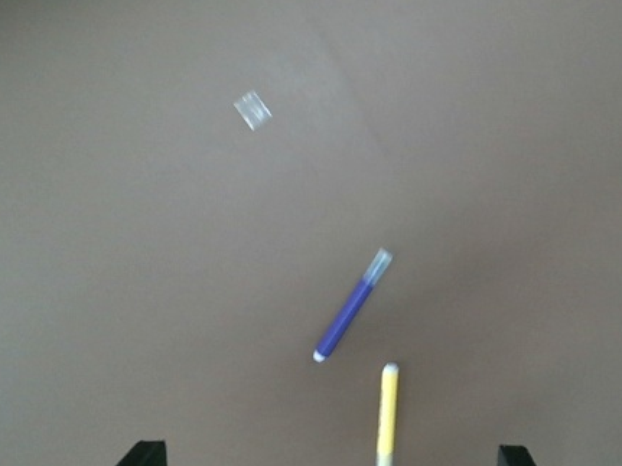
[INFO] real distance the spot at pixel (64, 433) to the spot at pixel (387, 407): 13.5 inches
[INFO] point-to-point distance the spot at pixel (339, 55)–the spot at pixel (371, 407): 14.3 inches
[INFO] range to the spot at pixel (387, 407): 22.9 inches
